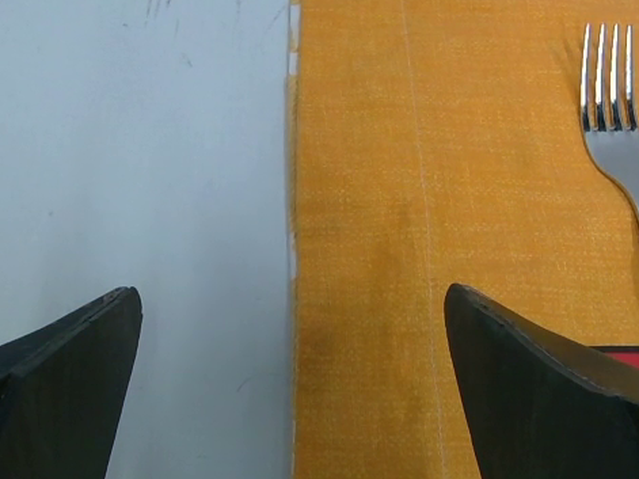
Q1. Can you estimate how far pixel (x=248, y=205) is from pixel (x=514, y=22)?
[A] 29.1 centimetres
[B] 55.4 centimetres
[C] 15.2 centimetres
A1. C

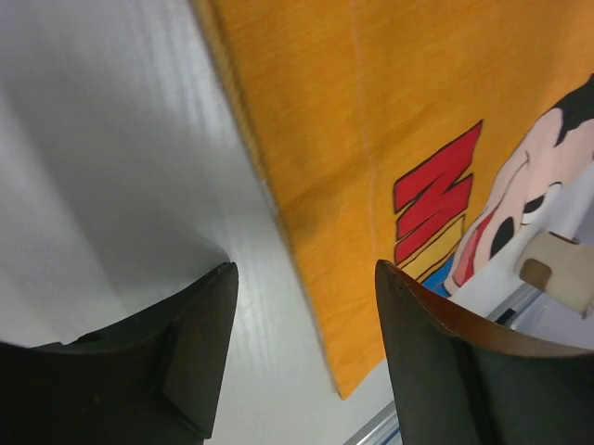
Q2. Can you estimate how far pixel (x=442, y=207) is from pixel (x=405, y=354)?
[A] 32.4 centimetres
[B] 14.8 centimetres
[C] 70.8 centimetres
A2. B

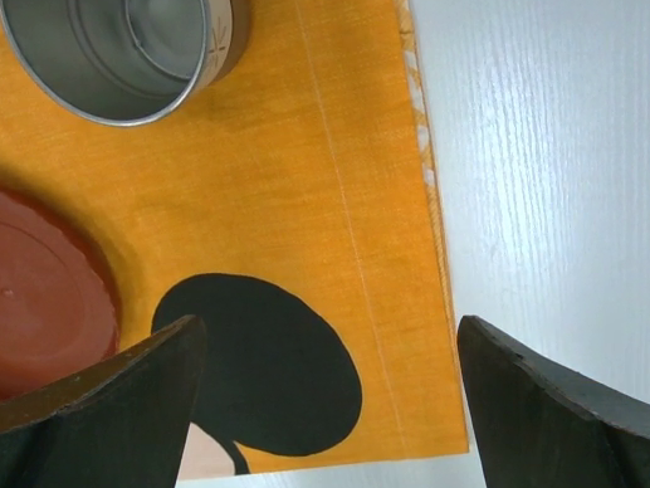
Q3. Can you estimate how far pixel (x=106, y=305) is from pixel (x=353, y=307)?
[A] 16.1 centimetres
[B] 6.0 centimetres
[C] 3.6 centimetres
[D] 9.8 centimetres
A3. A

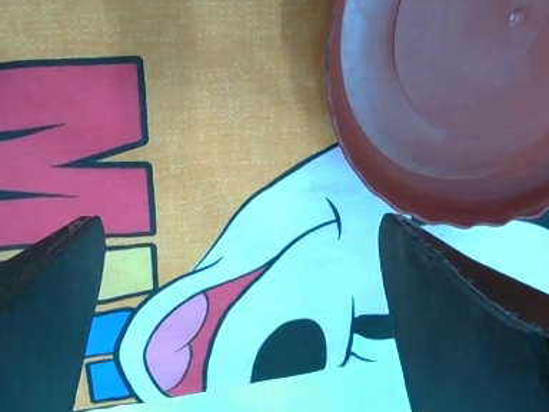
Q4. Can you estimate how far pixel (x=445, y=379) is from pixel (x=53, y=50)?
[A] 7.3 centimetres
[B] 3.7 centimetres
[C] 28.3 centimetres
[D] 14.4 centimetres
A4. D

